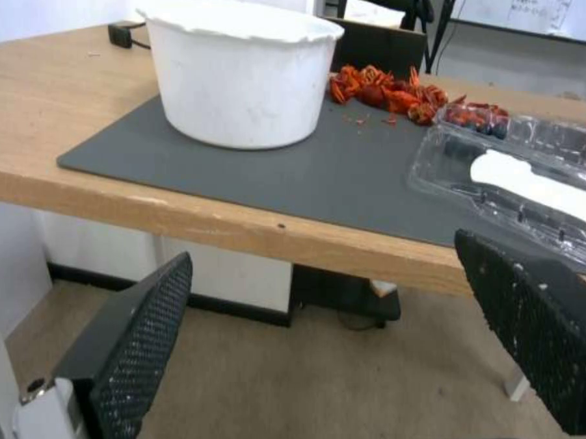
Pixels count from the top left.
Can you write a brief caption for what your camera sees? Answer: Crayfish, white tub and plastic container on a table
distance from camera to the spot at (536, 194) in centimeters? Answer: 27.8 cm
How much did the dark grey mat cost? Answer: I can't tell its price from this view.
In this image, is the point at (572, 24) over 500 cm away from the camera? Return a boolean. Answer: false
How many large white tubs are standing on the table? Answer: There is one large white tub on the table.
